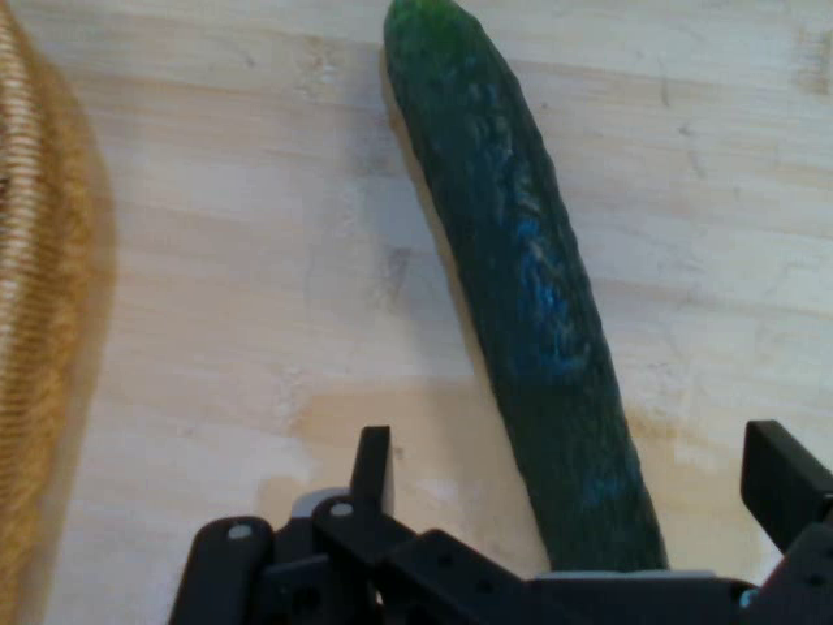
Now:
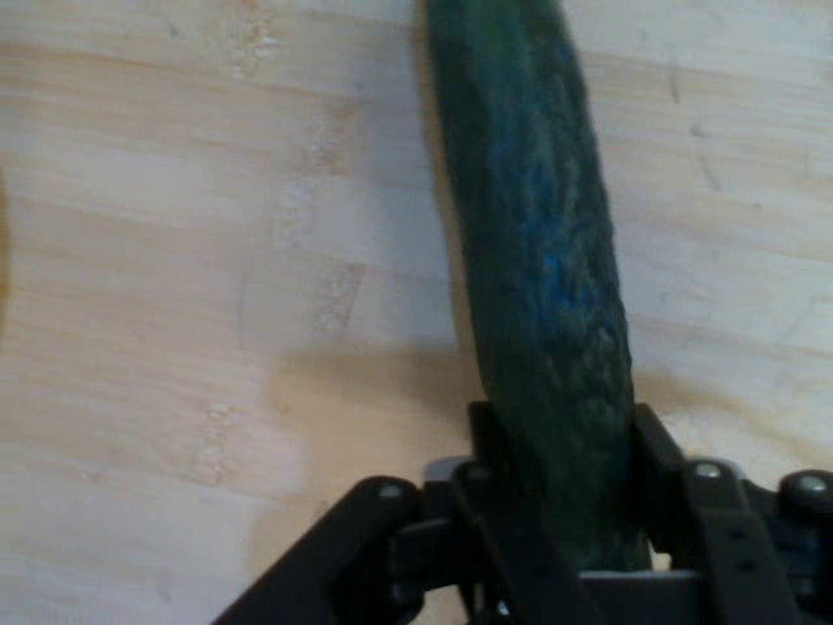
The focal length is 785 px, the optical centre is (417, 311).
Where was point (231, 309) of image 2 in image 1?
[300, 288]
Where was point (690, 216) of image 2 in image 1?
[681, 201]
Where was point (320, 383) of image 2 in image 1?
[375, 347]
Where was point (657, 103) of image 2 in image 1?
[652, 109]
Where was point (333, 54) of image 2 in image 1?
[381, 77]
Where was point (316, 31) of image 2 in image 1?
[367, 60]
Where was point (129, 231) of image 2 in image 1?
[215, 227]
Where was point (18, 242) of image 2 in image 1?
[124, 239]
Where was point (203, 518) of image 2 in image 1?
[280, 461]
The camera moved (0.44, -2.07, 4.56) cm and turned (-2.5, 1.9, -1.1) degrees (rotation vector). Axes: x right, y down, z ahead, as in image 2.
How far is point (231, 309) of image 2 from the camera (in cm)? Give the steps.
Same point in image 1: (300, 288)
Lens distortion: small
Corrected for the turn = (300, 288) rotated by (2.5, -1.9, 1.1) degrees = (274, 251)
Parallax in y = 251 - 309 = -58 px
Pixels from centre = 251 - 311 = -60 px
Depth = (focal length * move down - pixels from centre * move ahead) / parallax = (785 * (-2.07) - (-60) * 4.56) / (-58) = (-1624.95 - (-273.6)) / (-58) = -1351.35 / (-58) = 23.3 cm
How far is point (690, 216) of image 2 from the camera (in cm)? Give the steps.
Same point in image 1: (681, 201)
Lens distortion: small
Corrected for the turn = (681, 201) rotated by (2.5, -1.9, 1.1) degrees = (656, 172)
Parallax in y = 172 - 216 = -44 px
Pixels from centre = 172 - 311 = -139 px
Depth = (focal length * move down - pixels from centre * move ahead) / parallax = (785 * (-2.07) - (-139) * 4.56) / (-44) = (-1624.95 - (-633.84)) / (-44) = -991.11 / (-44) = 22.5 cm
